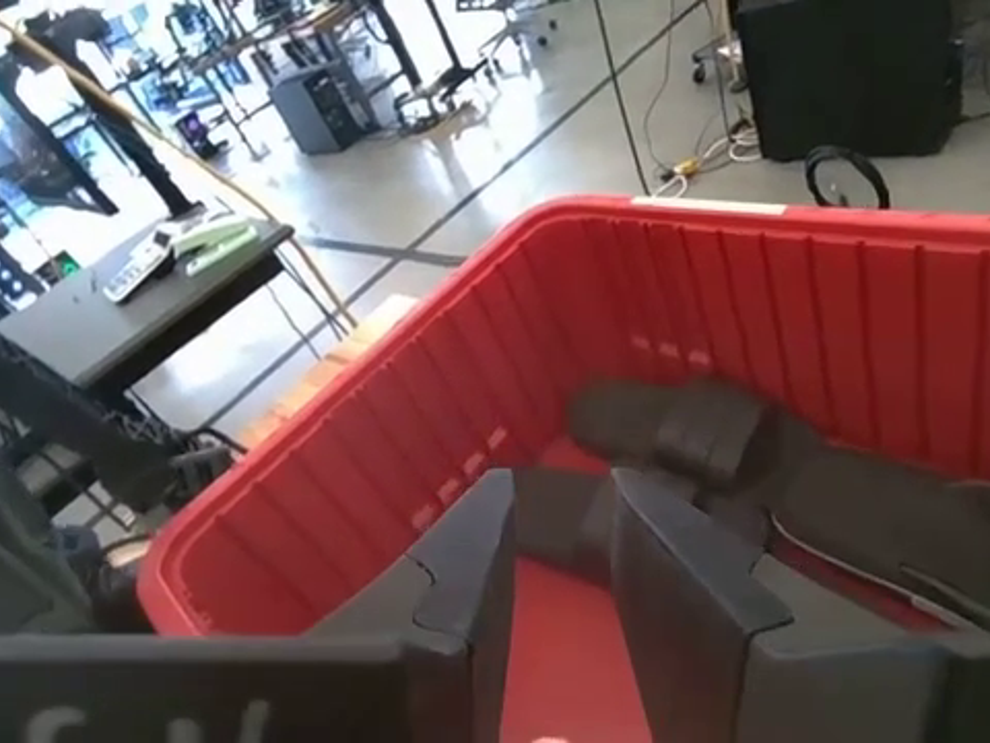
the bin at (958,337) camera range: 36 centimeters.
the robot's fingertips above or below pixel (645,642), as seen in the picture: Above.
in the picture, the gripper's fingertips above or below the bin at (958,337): Below.
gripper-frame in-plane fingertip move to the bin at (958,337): 24 centimeters to the right; 5 centimeters down.
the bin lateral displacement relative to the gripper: 24 centimeters to the right.
